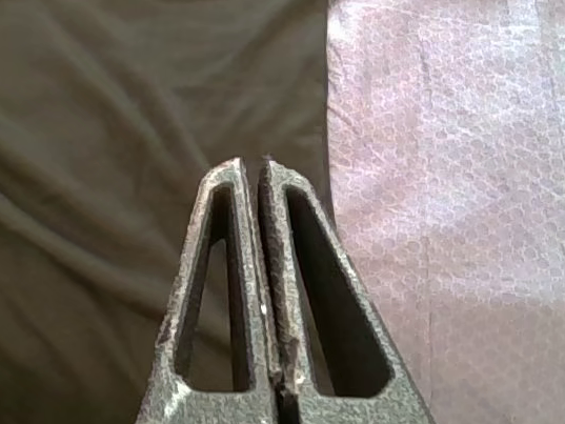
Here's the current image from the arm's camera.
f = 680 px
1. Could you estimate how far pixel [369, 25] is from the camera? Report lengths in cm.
Roughly 42.4 centimeters.
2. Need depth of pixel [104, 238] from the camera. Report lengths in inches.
Roughly 13.4 inches.
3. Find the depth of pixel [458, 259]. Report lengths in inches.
Roughly 14.3 inches.
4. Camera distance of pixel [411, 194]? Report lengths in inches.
Roughly 14.8 inches.
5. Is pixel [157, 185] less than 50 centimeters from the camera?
Yes.
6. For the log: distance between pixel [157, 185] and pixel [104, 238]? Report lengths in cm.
Roughly 4.0 centimeters.
